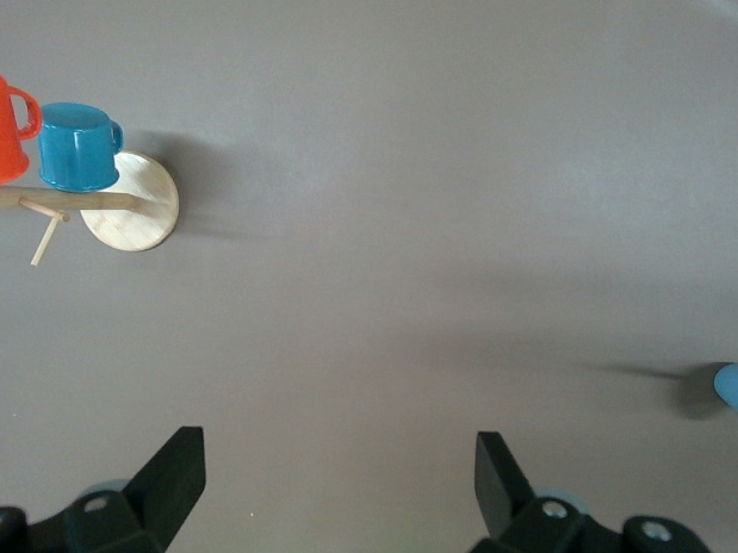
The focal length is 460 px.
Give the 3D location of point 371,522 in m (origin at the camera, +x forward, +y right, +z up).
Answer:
(0.684, 0.004, -0.369)

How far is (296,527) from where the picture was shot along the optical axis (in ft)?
2.254

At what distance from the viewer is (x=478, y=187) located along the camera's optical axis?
608mm

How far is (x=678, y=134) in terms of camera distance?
593 millimetres

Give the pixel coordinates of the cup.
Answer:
(733,387)

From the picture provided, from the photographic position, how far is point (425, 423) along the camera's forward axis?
65.8 centimetres

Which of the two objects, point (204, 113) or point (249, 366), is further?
point (249, 366)

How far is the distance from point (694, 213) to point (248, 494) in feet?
2.419

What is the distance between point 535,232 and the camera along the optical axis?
61.5cm

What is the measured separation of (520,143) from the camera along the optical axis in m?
0.599

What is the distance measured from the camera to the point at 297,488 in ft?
2.221

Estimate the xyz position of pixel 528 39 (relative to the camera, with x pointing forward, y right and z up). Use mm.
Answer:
(580, 201, 297)

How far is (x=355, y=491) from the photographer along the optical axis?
67.6 cm

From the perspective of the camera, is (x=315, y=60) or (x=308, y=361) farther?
(x=308, y=361)

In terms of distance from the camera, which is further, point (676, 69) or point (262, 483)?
point (262, 483)

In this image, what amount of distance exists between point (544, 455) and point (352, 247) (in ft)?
1.343

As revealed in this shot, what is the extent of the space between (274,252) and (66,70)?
0.353 meters

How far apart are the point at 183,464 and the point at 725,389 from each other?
0.713 meters
